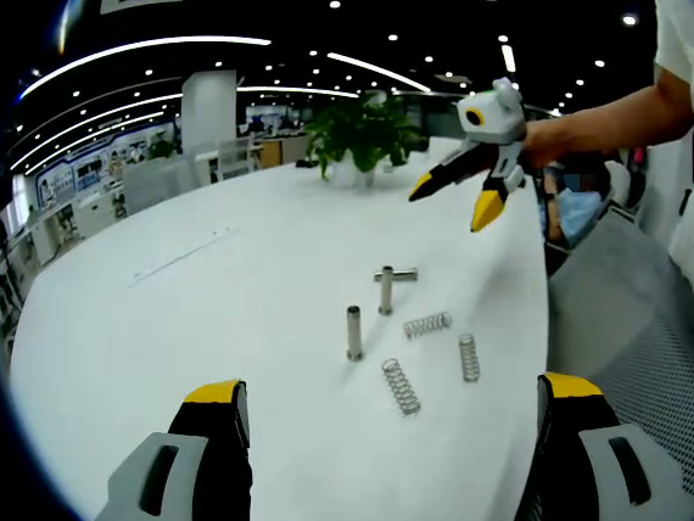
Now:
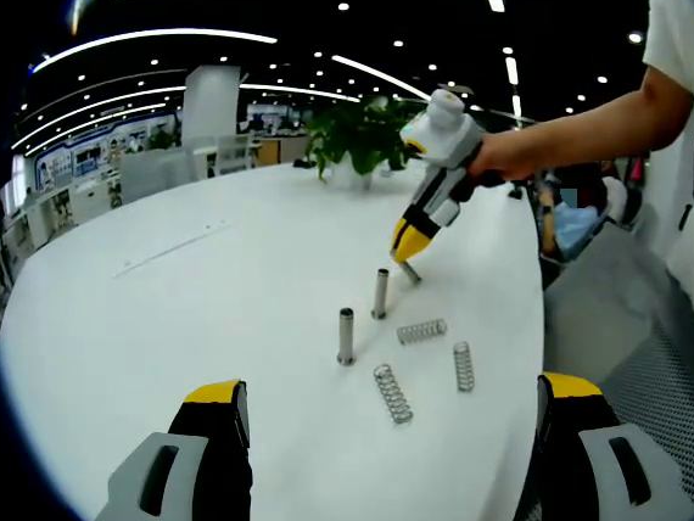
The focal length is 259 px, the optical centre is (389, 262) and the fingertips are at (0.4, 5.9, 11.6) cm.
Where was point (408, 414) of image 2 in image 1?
[416, 405]
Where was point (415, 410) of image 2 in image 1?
[423, 402]
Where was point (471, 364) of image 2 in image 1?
[476, 355]
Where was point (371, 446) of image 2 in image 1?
[378, 441]
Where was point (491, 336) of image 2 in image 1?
[495, 329]
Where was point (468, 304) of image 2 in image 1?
[472, 297]
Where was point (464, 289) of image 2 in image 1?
[468, 282]
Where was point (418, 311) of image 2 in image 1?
[423, 305]
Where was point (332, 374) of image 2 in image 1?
[340, 370]
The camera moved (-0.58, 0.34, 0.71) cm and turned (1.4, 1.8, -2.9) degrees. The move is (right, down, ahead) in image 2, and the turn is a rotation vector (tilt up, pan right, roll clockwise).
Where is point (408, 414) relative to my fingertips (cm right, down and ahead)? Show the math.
Match in image 1: (416, 405)
Lens distortion: too large to triangulate
Depth ≈ 18.2 cm
Right of the camera ≈ 1.6 cm
Down from the camera ≈ 12.3 cm
From the fingertips = (right, down, depth) - fingertips = (1.6, 12.3, 18.2) - (0.4, 5.9, 11.6) = (1.2, 6.4, 6.6) cm
If I closed now, would that point be between the fingertips? no
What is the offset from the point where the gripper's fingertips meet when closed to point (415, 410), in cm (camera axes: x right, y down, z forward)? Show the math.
Match in image 1: (423, 402)
Lens distortion: too large to triangulate
Depth ≈ 18.8 cm
Right of the camera ≈ 2.2 cm
Down from the camera ≈ 12.3 cm
From the fingertips = (right, down, depth) - fingertips = (2.2, 12.3, 18.8) - (0.4, 5.9, 11.6) = (1.8, 6.4, 7.2) cm
If I closed now, would that point be between the fingertips? no
